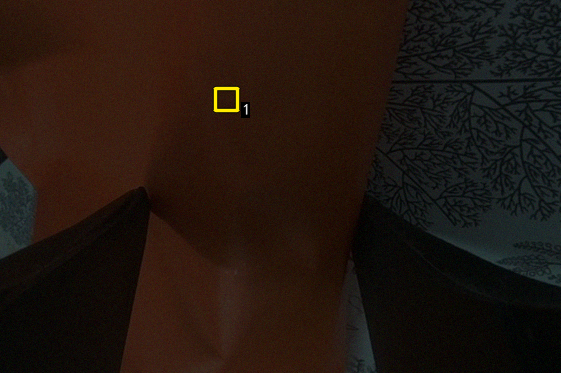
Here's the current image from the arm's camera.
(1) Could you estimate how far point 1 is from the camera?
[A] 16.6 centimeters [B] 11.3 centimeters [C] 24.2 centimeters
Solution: B
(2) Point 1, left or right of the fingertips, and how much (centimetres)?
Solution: Left 0.5 centimeters.
